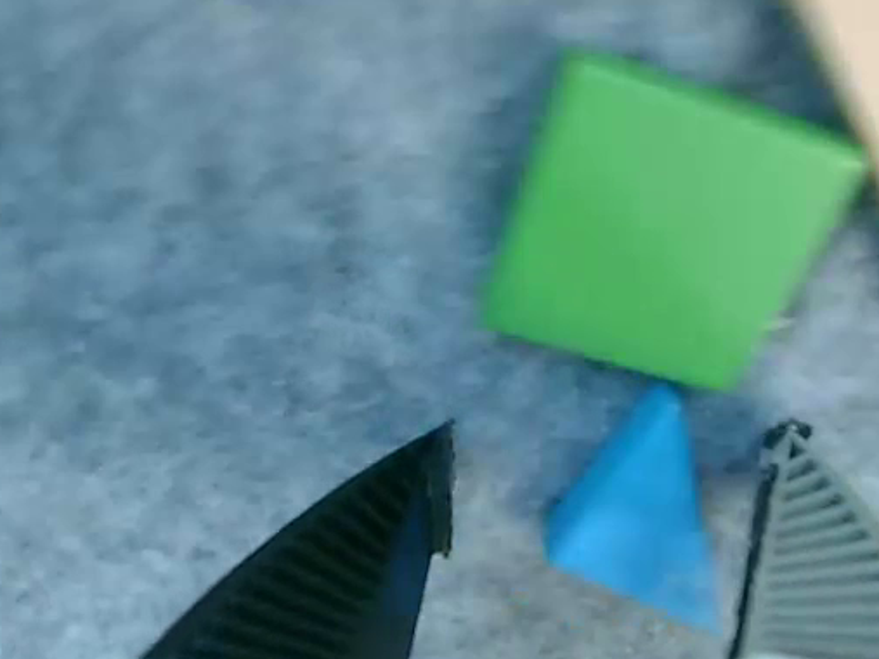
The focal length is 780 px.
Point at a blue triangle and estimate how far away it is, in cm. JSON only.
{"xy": [638, 517], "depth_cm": 11.8}
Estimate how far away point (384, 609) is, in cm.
9.8
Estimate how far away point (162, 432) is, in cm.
12.4
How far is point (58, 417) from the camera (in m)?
0.124
